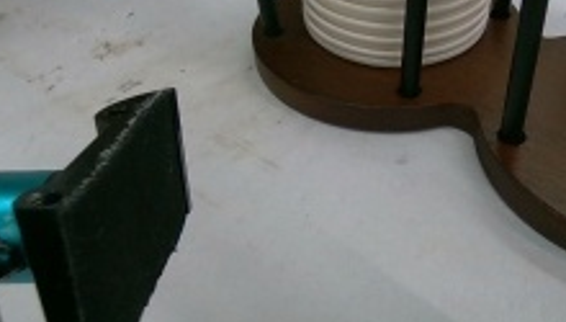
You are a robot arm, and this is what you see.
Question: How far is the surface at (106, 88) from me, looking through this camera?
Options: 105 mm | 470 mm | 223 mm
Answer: 223 mm

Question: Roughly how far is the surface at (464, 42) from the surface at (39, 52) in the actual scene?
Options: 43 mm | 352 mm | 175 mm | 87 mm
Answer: 175 mm

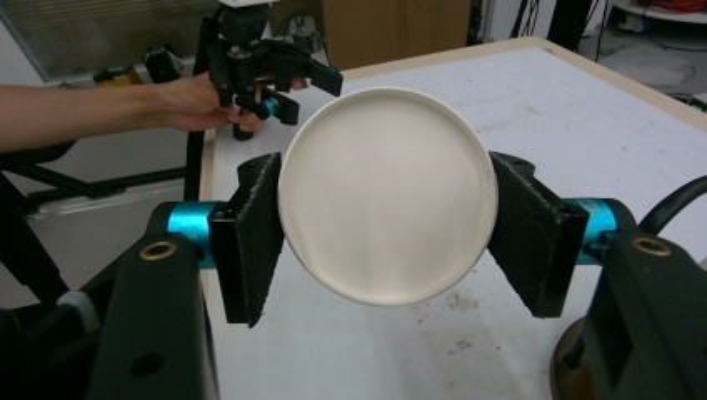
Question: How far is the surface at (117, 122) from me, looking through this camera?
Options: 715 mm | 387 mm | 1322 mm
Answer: 387 mm

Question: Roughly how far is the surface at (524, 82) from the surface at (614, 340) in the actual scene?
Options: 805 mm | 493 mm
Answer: 493 mm

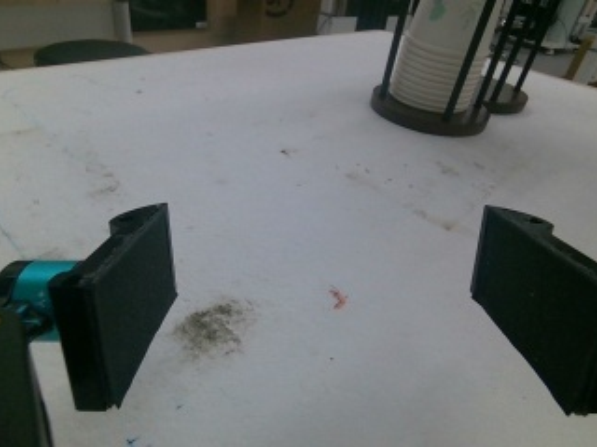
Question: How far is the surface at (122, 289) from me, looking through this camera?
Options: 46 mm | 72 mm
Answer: 72 mm

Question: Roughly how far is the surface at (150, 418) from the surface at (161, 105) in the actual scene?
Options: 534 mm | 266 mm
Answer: 266 mm

